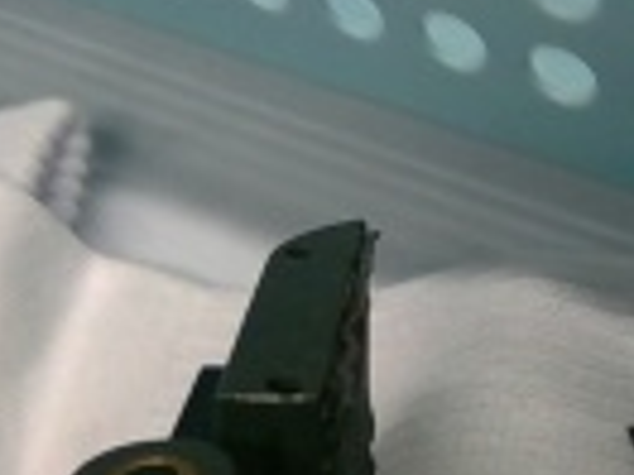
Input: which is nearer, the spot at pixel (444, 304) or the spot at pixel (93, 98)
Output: The spot at pixel (444, 304)
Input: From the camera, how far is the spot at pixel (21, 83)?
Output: 17.6 centimetres
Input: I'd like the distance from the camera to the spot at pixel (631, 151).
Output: 13.1 centimetres
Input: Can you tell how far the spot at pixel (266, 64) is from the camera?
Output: 16.3 centimetres
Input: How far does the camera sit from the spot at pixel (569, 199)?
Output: 14.3 centimetres
